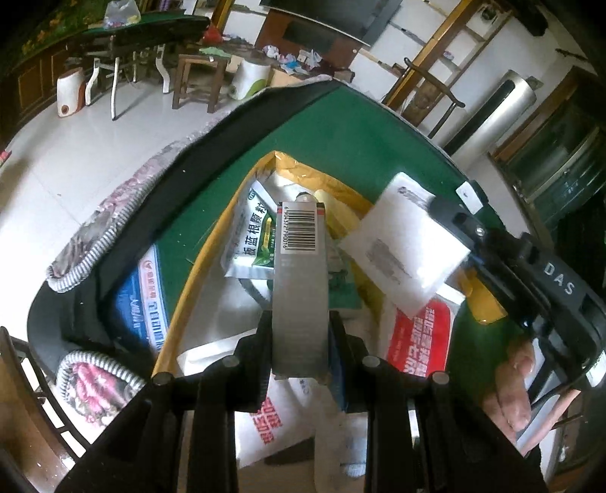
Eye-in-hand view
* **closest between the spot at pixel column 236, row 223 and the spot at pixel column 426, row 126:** spot at pixel column 236, row 223
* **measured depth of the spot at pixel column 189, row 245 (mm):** 182
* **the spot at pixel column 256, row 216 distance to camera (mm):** 165
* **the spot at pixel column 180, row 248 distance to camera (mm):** 177
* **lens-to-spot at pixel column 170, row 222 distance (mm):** 181
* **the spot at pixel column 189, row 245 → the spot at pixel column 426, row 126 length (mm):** 2735
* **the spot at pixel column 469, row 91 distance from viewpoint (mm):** 1491
